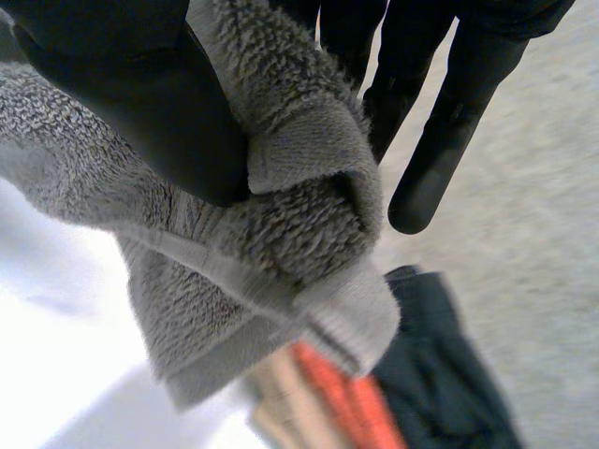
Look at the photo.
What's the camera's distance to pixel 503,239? 620 millimeters
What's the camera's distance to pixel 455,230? 649 millimeters
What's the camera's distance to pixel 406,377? 286 millimeters
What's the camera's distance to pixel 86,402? 283 millimeters
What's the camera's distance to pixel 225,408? 354 millimeters
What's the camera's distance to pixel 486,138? 591 millimeters
